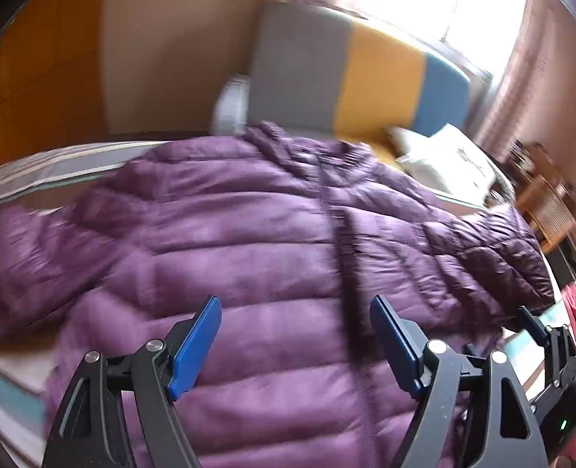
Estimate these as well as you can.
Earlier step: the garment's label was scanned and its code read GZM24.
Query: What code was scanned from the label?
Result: The code was GZM24.
Query: From where this photo was taken, how far away is point (160, 271), in metres?
Result: Point (160, 271) is at a depth of 0.145 m.
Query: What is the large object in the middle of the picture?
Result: It is a purple quilted puffer jacket laid out flat.
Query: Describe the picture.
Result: A purple puffer jacket lies spread out on a striped surface, with black gripper fingers with blue tips in front and another black gripper at the right edge.
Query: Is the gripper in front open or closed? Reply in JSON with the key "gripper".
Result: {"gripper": "open"}
